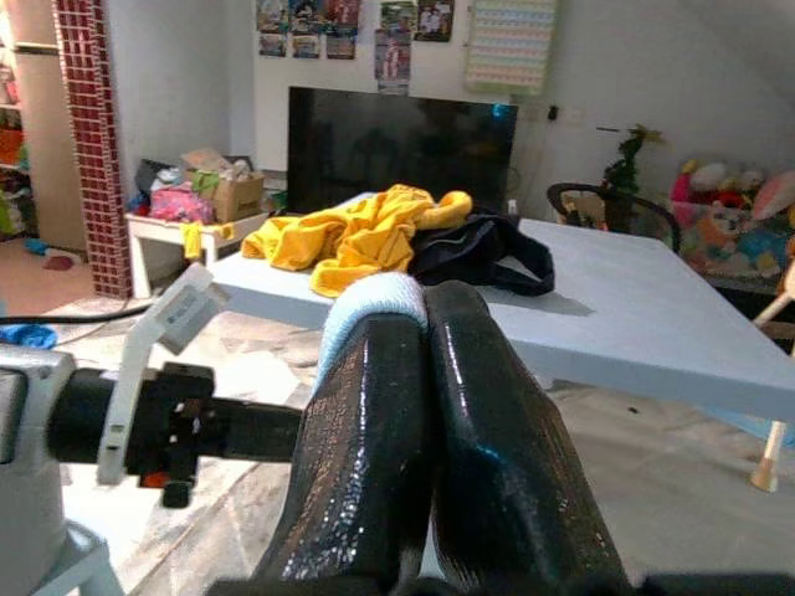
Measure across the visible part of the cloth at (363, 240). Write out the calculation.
True span ≈ 32.9 cm
Opposite edges: (272, 265), (469, 213)
Apparent span = √((469 − 272)² + (265 − 213)²) = 204 px
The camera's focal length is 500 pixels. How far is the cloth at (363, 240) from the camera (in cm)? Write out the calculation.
Distance = focal length × true span ÷ apparent span = 500 × 32.9 ÷ 204 = 80.6 cm
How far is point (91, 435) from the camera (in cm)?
26.0
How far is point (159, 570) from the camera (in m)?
1.038
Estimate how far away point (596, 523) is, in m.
0.068
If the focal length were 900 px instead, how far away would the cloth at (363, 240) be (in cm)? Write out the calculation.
Distance = focal length × true span ÷ apparent span = 900 × 32.9 ÷ 204 = 145.1 cm
